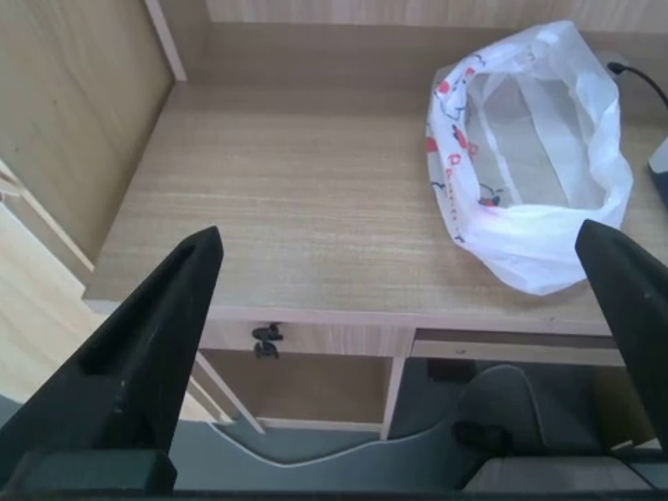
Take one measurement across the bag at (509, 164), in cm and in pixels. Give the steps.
True size ≈ 20.9 cm
Opposite edges: (430, 178), (618, 147)
Apparent size = √((618 − 430)² + (178 − 147)²) = 191 px
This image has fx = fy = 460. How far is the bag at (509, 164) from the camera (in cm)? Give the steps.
Distance = focal length × true size / apparent size = 460 × 20.9 / 191 = 50.3 cm
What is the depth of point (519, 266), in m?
0.402
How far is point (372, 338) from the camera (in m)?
0.516
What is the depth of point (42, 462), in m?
0.065
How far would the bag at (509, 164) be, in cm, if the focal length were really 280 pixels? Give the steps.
Distance = focal length × true size / apparent size = 280 × 20.9 / 191 = 30.6 cm
